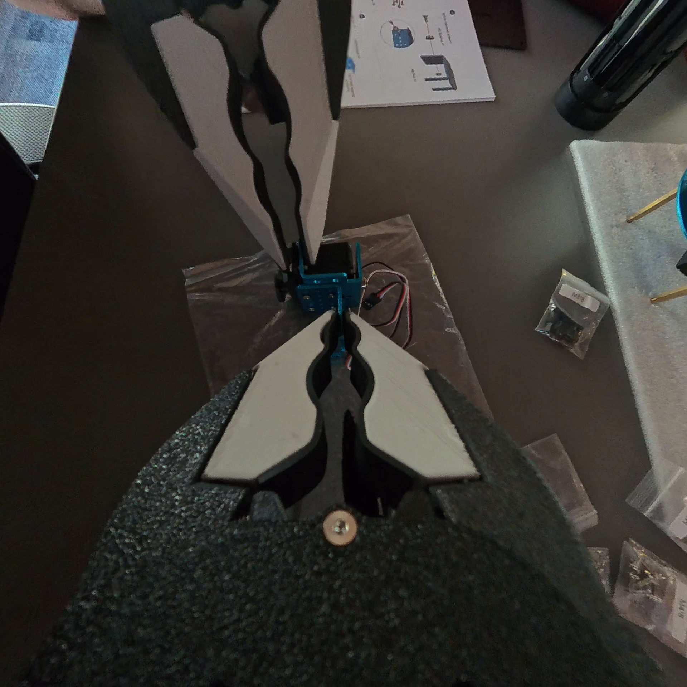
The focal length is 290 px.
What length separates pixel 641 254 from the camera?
23.2 centimetres

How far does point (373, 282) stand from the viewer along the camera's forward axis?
8.42 inches

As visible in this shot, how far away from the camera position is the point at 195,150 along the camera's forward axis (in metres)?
0.125

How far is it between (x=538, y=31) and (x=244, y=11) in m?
0.330

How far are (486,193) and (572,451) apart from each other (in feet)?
0.677

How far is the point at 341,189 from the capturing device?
9.06 inches

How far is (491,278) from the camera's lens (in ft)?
0.730

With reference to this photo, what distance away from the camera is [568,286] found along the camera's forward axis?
0.723 ft

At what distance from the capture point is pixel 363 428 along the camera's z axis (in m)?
0.075

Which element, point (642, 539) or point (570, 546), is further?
point (642, 539)

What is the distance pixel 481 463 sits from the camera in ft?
0.218

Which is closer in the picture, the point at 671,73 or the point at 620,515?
the point at 620,515

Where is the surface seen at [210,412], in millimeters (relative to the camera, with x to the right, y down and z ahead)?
(-37, 19, 79)

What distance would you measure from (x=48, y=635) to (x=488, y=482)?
9.47 inches

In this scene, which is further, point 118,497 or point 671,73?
point 671,73

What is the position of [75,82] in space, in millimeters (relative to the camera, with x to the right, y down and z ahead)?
(-215, -210, 232)

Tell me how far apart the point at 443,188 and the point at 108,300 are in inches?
10.44
